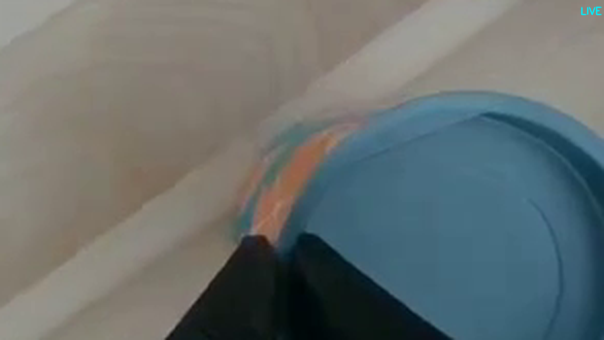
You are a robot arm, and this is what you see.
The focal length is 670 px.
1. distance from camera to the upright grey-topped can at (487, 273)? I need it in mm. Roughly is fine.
130 millimeters
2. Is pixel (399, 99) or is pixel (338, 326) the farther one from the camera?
pixel (399, 99)
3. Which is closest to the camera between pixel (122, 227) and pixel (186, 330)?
pixel (186, 330)
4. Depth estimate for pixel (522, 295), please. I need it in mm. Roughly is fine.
132 millimeters
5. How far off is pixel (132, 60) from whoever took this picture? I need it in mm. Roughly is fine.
146 millimeters
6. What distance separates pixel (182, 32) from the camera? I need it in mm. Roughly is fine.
149 millimeters
